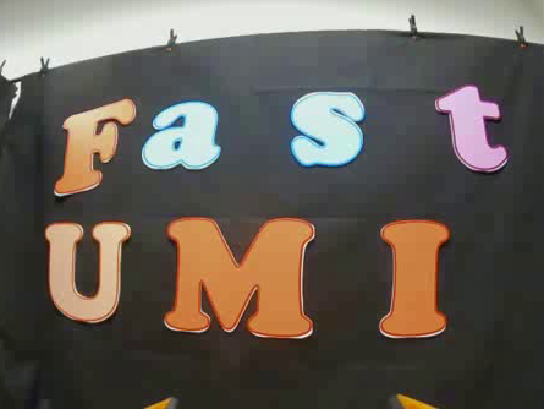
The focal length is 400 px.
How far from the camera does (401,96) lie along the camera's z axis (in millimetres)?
1083

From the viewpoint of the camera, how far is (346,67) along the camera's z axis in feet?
3.82

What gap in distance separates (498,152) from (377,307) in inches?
23.64

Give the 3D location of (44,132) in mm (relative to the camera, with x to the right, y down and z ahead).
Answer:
(-837, -319, 1295)

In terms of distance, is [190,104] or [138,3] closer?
[190,104]

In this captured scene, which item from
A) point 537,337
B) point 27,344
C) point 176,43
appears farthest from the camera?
point 176,43

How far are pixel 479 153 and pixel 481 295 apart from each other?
0.44 m

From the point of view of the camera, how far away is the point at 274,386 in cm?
84.7

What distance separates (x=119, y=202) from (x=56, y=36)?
1590 millimetres

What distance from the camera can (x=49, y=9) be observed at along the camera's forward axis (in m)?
2.02

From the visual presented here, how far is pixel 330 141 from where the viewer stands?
105.2 cm

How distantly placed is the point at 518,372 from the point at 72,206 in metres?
1.36

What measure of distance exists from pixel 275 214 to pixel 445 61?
79.7 centimetres

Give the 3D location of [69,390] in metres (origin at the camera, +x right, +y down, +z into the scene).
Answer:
(-0.632, 0.628, 0.988)

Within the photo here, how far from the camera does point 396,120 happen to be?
1.05 meters

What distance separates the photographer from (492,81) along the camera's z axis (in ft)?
3.56

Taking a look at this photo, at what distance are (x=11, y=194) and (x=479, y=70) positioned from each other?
1654 millimetres

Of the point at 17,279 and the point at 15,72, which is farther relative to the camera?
the point at 15,72

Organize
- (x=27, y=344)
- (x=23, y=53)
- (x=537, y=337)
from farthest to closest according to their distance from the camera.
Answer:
(x=23, y=53), (x=27, y=344), (x=537, y=337)

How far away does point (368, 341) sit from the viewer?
0.85 metres

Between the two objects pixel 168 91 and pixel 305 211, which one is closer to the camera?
pixel 305 211

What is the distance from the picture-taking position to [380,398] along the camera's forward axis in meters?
0.79

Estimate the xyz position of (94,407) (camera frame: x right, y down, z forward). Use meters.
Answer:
(-0.529, 0.659, 0.945)
